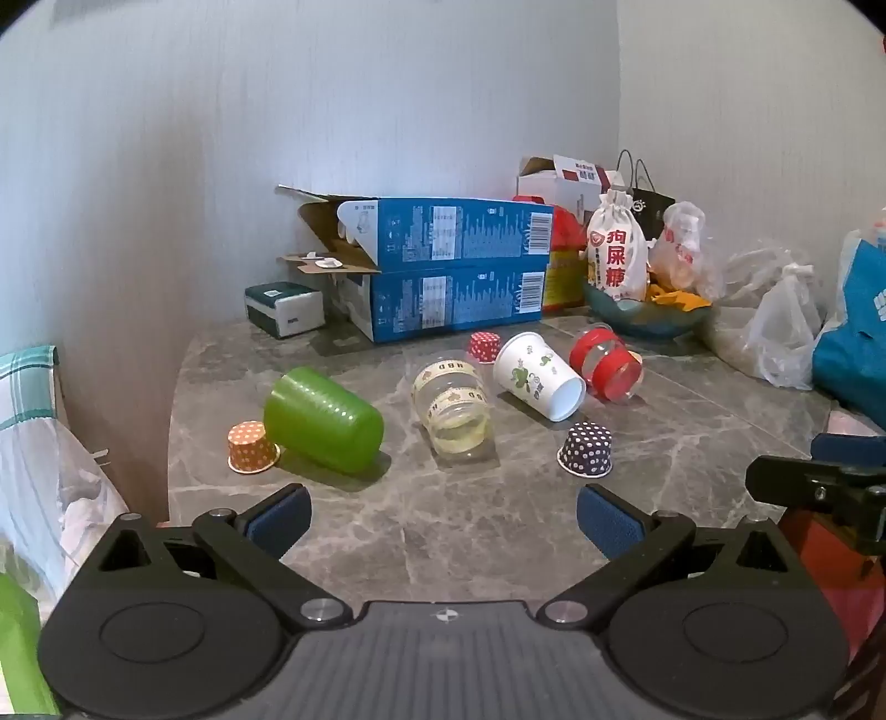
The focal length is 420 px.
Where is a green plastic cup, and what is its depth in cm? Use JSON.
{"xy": [323, 418], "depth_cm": 30.1}
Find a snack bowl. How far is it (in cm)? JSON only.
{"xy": [648, 316], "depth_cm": 57.3}
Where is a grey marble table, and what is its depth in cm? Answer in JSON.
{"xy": [499, 526], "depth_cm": 27.5}
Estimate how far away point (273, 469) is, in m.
0.323
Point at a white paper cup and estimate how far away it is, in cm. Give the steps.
Pixel: (537, 375)
Edge pixels: (502, 347), (580, 405)
Apparent size = sqrt((580 - 502)^2 + (405 - 347)^2) = 97 px
True size: about 9.8 cm
Distance from the camera = focal length * true size / apparent size = 420 * 9.8 / 97 = 42.4 cm
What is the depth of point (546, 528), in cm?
27.4
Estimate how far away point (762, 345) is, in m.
0.485
